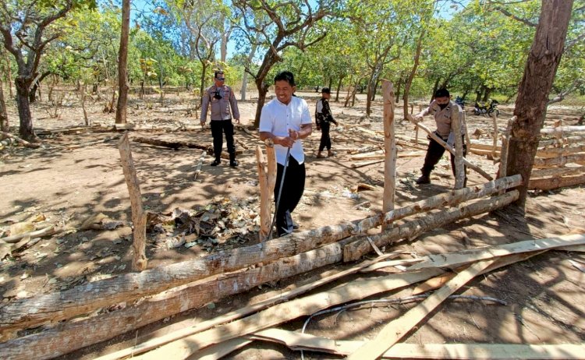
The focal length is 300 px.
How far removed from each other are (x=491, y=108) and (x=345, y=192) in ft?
61.8

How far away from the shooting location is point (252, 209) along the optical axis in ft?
14.3

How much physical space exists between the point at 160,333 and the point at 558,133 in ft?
24.0

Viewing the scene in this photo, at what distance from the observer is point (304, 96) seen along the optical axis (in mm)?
34844

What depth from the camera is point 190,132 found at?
10672 mm

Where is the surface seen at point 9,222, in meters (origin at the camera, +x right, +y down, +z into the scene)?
(-3.63, 0.55, 3.86)

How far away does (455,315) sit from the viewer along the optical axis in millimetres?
2387

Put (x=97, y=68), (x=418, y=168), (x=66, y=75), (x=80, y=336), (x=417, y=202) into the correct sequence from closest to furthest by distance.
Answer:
(x=80, y=336), (x=417, y=202), (x=418, y=168), (x=97, y=68), (x=66, y=75)

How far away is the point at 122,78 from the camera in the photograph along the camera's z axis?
381 inches

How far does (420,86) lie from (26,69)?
33.5 metres

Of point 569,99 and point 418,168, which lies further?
point 569,99

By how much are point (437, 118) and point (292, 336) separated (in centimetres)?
417

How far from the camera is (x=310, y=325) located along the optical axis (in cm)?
227

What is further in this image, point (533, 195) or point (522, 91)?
point (533, 195)

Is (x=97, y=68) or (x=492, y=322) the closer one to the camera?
(x=492, y=322)

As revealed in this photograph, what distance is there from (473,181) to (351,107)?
1853cm

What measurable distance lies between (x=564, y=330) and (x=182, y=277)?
9.62 feet

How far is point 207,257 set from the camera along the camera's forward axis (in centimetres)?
237

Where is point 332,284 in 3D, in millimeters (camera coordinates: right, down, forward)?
(358, 935, 2682)

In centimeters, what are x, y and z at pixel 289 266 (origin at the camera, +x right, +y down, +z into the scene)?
(-2, 79, 272)

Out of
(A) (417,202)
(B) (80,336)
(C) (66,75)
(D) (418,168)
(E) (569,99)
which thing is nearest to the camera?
(B) (80,336)

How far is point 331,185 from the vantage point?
5594 millimetres

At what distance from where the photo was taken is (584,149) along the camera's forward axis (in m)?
5.96
